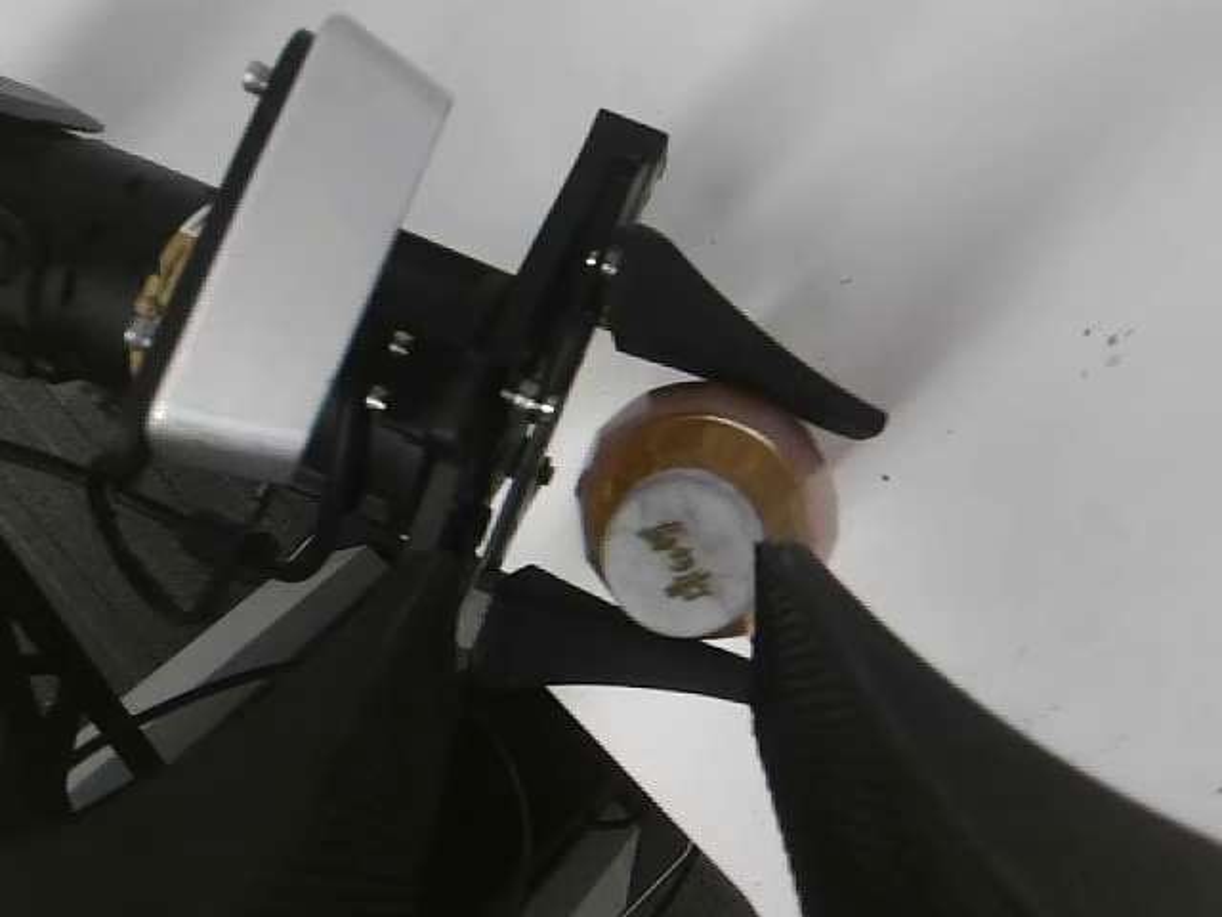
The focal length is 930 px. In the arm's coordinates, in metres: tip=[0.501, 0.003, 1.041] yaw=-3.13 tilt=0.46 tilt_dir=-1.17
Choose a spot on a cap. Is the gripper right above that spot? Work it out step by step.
Cap: at (682, 556)
Where the gripper would land: (652, 560)
Error right in the image ≈ 0.005 m
Error up in the image ≈ 0.001 m
Image right, in the arm's axes = (cos(yaw), sin(yaw)) = (cos(-3.13), sin(-3.13)) = (-1.000, -0.012)
Image up, in the arm's axes = (-sin(yaw), cos(yaw)) = (0.012, -1.000)
Move = error right · image right + error up · image up = 0.005 · (-1.000, -0.012) + 0.001 · (0.012, -1.000) = (-0.005, -0.001) m
Goal = tip + move = (0.501, 0.003) + (-0.005, -0.001) = (0.496, 0.002) m
Distance to move = √((-0.005)² + (-0.001)²) = 0.005 m
Lined up (within 0.02 m)? 0.005 < 0.02, so yes
